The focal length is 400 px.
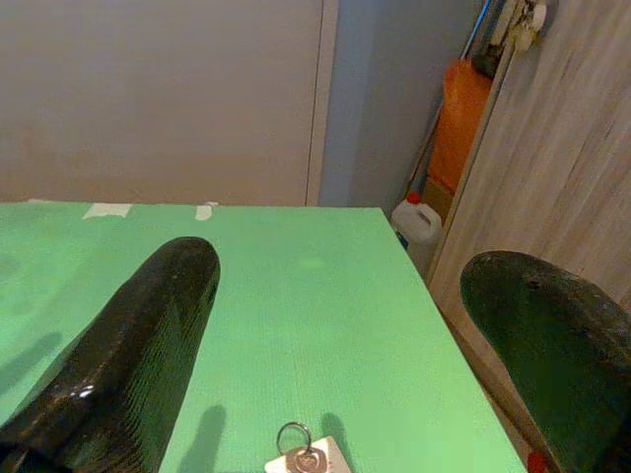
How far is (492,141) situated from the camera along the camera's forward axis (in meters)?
0.753

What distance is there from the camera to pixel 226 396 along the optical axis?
0.286 meters

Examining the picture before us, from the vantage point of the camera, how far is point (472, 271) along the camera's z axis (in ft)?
0.322

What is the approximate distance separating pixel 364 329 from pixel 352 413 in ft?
0.275

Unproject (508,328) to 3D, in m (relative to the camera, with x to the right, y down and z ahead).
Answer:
(0.042, 0.020, 0.087)

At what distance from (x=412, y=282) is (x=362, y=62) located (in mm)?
665

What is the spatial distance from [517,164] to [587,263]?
0.672 ft

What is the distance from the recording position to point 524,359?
0.082 meters

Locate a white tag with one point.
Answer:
[301, 459]

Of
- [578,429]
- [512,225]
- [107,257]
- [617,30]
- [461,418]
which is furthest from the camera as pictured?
[512,225]

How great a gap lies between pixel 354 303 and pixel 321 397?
10.9 centimetres

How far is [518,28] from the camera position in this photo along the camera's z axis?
2.148 ft

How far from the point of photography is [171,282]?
0.077 m

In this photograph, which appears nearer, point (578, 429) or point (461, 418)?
point (578, 429)

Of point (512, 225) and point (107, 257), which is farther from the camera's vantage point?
point (512, 225)

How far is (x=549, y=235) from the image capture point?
673 mm

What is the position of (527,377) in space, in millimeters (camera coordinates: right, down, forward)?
(44, 29, 81)

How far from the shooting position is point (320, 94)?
915mm
